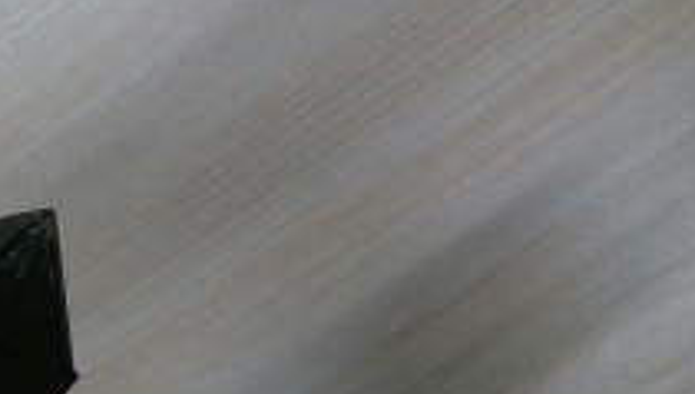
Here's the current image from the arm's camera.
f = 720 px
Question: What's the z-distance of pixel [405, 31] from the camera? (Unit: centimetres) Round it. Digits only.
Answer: 16

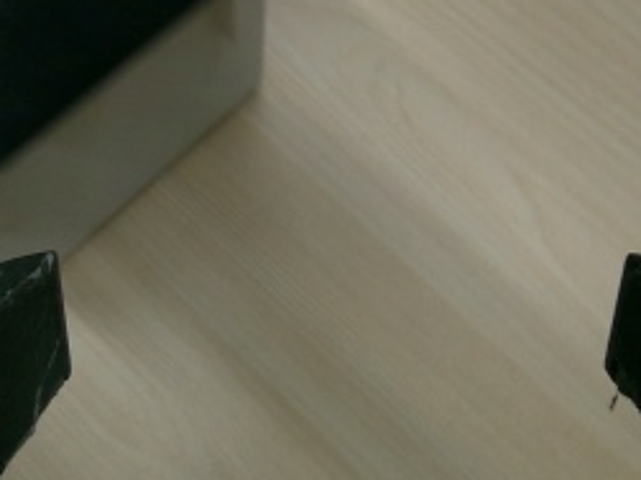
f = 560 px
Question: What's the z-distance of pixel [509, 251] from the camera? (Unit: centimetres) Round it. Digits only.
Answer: 26

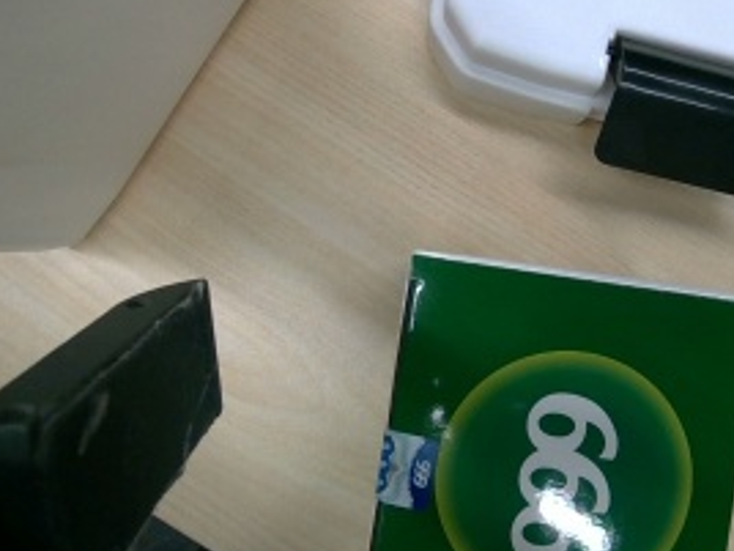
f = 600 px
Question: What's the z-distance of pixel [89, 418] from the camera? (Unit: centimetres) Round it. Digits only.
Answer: 6

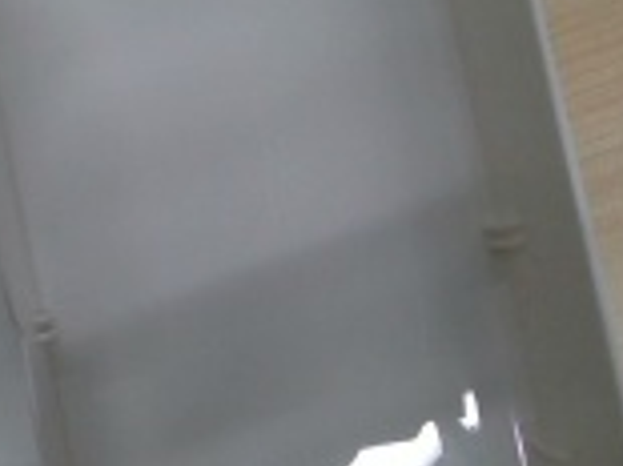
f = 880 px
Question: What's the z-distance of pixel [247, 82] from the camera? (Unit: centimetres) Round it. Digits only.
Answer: 16

